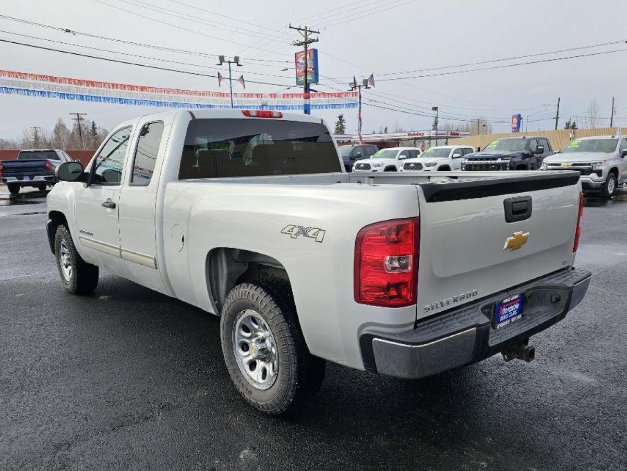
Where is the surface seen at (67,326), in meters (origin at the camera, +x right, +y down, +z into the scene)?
(-2.39, 0.88, 4.79)

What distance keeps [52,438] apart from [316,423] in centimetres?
155

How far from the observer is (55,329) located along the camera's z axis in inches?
186

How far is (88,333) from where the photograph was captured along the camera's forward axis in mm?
4595

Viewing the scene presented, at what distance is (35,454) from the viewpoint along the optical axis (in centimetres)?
270

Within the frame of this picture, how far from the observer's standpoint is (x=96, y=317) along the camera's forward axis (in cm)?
504

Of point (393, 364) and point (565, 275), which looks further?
point (565, 275)

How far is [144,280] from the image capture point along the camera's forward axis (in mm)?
4221

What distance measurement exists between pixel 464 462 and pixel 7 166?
22.7 meters

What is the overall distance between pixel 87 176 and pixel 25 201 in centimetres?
1606

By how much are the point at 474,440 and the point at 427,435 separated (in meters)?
0.26

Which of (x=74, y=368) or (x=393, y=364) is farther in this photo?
(x=74, y=368)

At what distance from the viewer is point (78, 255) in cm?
562

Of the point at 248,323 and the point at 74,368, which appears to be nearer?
the point at 248,323

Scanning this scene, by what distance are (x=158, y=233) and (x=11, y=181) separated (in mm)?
20373

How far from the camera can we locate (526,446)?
2706 millimetres

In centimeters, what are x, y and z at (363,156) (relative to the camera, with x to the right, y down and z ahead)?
(280, -442, 2802)

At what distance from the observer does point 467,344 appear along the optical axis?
2.45m

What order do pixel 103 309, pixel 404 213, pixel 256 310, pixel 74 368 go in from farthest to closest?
pixel 103 309 → pixel 74 368 → pixel 256 310 → pixel 404 213

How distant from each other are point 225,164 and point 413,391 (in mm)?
2295

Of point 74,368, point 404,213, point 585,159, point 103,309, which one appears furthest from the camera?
point 585,159

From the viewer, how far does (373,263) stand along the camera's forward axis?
2.34 m

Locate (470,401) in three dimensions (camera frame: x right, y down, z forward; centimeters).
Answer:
(104, 109, 322)
